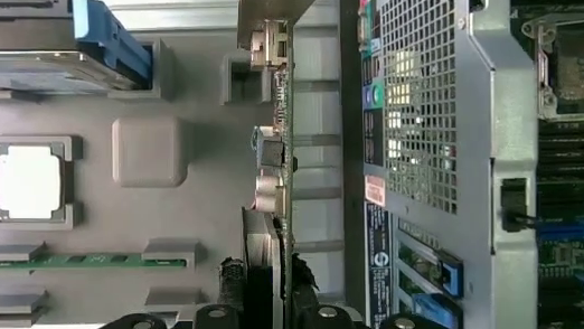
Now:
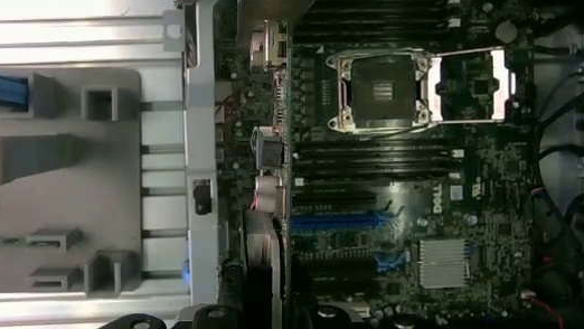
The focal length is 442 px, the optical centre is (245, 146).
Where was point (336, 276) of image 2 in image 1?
hidden
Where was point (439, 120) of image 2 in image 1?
out of view
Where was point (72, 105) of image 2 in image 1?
[192, 85]
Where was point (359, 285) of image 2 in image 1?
[556, 313]
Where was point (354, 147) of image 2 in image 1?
[554, 137]
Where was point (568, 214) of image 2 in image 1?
out of view
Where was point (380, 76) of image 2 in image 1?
out of view
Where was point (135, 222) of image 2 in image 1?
hidden
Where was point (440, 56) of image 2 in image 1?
out of view
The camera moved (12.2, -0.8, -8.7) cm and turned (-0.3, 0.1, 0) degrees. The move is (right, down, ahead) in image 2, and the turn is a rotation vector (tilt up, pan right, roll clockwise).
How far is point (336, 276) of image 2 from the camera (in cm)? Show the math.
In image 1: hidden, so can't triangulate
Estimated depth ≈ 40.3 cm
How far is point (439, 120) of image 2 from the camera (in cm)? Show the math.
In image 1: out of view, so can't triangulate
Estimated depth ≈ 38.6 cm
